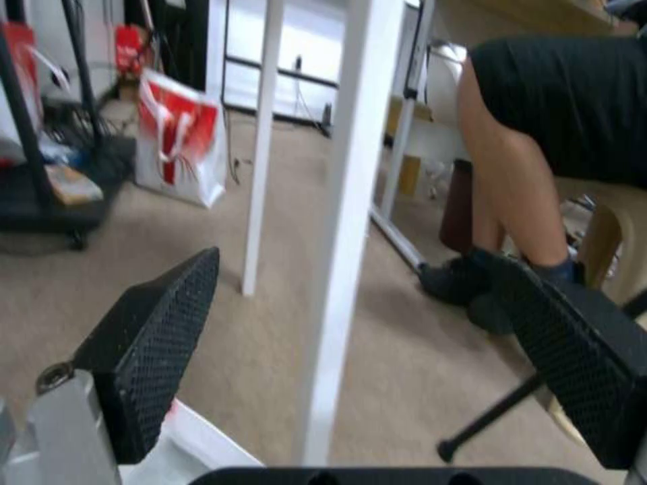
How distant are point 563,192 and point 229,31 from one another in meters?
2.557

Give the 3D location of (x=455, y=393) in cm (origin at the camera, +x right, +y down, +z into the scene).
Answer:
(29.1, 25.2, 73.8)

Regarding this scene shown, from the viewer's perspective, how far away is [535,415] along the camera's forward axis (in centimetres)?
75.4

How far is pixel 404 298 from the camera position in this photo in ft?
3.398

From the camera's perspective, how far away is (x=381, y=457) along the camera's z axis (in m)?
0.579

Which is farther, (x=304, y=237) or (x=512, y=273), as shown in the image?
(x=304, y=237)

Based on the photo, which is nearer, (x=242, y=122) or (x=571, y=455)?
(x=571, y=455)

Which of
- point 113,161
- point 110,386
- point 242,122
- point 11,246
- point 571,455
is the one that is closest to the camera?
point 110,386

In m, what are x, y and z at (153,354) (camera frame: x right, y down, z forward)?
(-0.038, 0.018, 0.072)

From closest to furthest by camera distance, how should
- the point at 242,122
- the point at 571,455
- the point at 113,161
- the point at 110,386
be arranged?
the point at 110,386 < the point at 571,455 < the point at 113,161 < the point at 242,122

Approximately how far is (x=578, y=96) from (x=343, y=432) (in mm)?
651

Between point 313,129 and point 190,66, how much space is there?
1066 millimetres

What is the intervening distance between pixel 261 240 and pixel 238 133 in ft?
4.252

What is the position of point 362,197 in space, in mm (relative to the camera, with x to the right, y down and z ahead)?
(28, -28, 256)

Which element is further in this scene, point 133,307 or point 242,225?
point 242,225

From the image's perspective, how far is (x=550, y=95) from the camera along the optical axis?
63.5 cm

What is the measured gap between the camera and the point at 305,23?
2750mm

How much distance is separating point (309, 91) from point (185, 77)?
1017 mm

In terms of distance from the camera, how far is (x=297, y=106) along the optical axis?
292.6 centimetres

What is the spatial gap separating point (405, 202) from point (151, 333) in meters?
1.861

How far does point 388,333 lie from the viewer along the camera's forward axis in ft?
2.887

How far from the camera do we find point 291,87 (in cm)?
285.0

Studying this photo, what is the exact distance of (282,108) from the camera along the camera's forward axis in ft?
9.499
